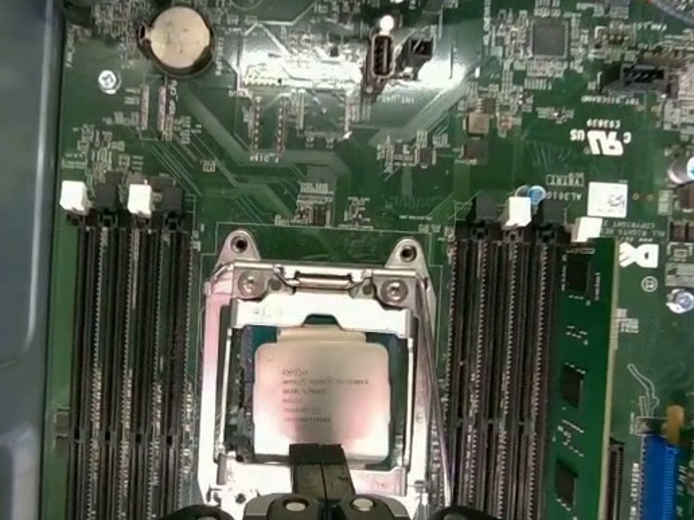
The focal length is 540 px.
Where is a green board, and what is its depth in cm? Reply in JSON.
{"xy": [303, 120], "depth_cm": 17.8}
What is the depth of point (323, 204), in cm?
17.8
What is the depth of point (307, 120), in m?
0.178
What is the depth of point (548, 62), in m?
0.178
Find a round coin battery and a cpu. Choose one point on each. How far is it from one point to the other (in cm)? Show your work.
Round coin battery: at (178, 39), depth ≈ 17.2 cm
Cpu: at (323, 394), depth ≈ 17.0 cm
Difference across the image ≈ 12.3 cm
Depth difference = 17.2 - 17.0 = 0.2 cm
Distance = sqrt(difference across the image^2 + depth difference^2) = sqrt(12.3^2 + 0.2^2) = 12.3 cm
